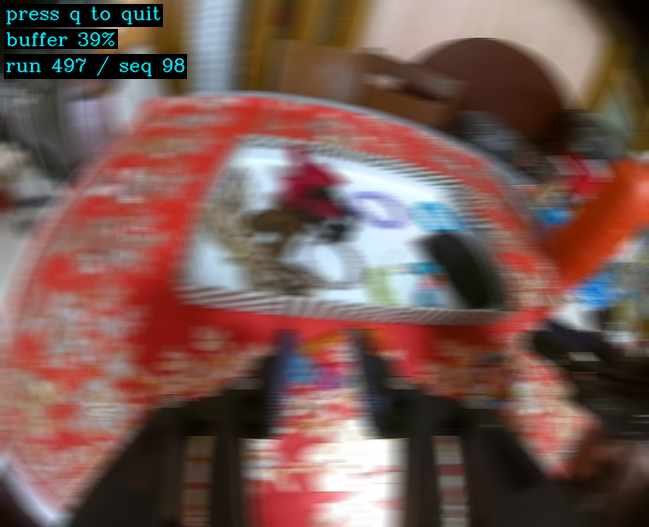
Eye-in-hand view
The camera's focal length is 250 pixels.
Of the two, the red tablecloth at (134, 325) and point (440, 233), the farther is point (440, 233).
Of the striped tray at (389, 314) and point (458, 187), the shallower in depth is the striped tray at (389, 314).
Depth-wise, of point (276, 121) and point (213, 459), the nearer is point (213, 459).
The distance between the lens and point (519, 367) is 8.6 inches.
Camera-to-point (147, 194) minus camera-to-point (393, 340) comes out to 1.3 inches.
